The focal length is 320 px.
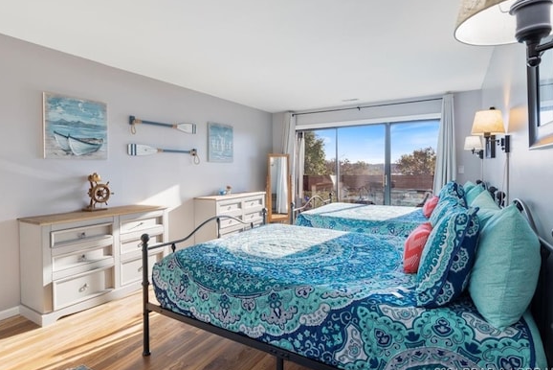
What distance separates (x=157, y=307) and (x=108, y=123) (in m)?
2.34

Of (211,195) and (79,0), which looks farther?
(211,195)

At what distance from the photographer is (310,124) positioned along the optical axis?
6.23m

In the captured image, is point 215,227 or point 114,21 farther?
point 215,227

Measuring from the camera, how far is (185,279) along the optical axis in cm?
203

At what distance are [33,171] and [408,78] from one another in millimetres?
4354

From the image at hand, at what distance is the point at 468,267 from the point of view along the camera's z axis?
4.63 feet

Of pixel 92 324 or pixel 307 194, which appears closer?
pixel 92 324

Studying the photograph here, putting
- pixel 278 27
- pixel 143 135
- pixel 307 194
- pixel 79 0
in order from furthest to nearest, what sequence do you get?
1. pixel 307 194
2. pixel 143 135
3. pixel 278 27
4. pixel 79 0

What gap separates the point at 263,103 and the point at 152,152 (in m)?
2.33

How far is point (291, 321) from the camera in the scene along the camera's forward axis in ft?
5.30

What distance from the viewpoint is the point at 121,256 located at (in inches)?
127

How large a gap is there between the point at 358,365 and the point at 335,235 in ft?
4.80

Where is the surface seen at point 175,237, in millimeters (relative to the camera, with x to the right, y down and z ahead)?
(-1442, 741, 4474)

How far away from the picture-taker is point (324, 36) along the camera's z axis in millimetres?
2820

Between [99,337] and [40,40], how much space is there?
264 centimetres

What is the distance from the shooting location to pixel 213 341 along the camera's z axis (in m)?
2.42

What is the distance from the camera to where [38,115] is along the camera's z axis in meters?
2.93

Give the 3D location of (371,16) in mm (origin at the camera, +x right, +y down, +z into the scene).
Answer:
(739, -1309, 2474)

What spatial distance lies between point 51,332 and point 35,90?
217 cm

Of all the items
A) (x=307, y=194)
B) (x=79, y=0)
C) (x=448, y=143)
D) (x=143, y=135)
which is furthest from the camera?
(x=307, y=194)

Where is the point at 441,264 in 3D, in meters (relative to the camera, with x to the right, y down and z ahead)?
(0.72, 0.34, 1.41)

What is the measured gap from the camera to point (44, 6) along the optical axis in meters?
2.19
